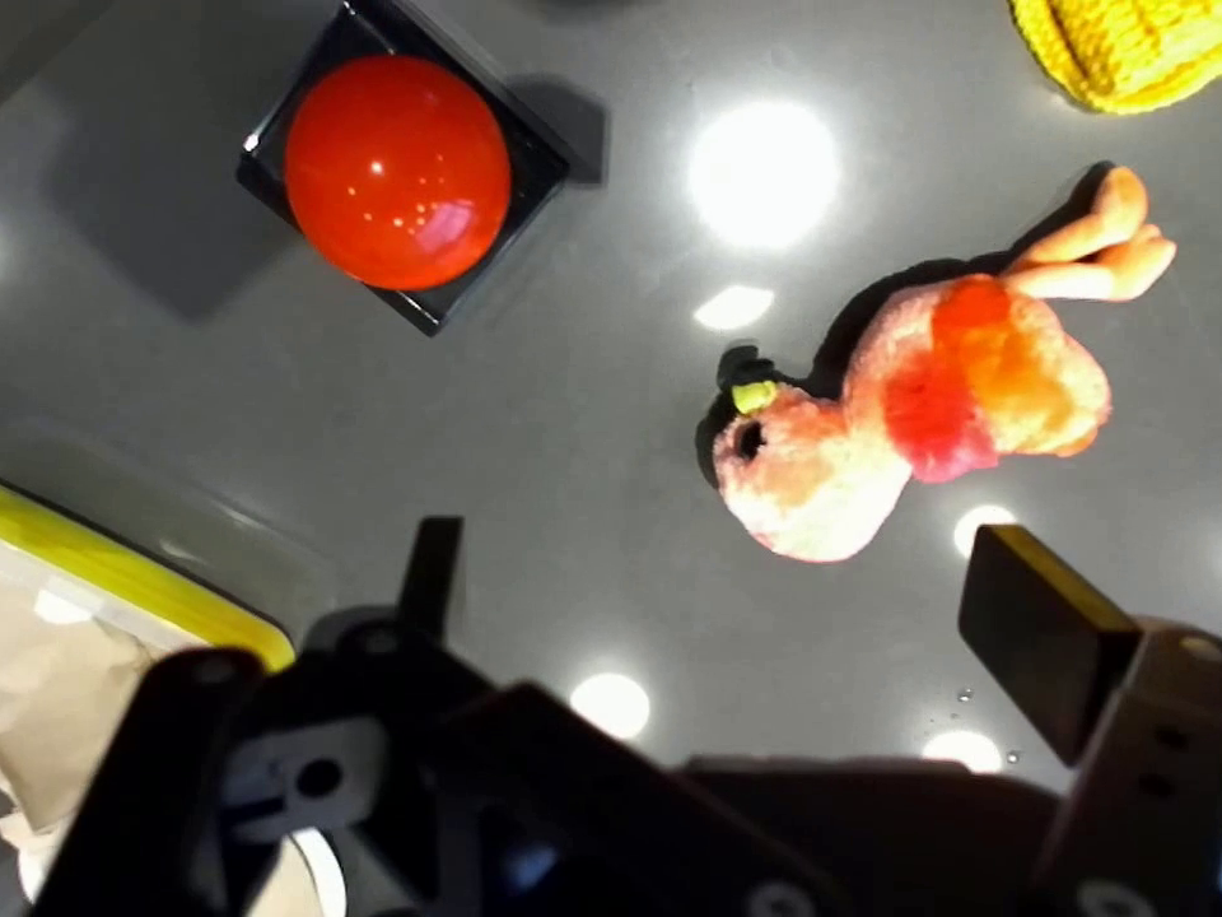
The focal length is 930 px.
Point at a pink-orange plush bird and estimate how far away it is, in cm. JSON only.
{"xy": [974, 386], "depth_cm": 40.6}
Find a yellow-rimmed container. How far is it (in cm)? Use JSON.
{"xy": [13, 549], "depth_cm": 46.5}
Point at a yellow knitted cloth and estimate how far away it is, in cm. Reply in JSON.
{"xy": [1133, 52], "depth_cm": 38.2}
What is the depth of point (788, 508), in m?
0.434
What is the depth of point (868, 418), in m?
0.425
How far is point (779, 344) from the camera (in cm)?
47.3
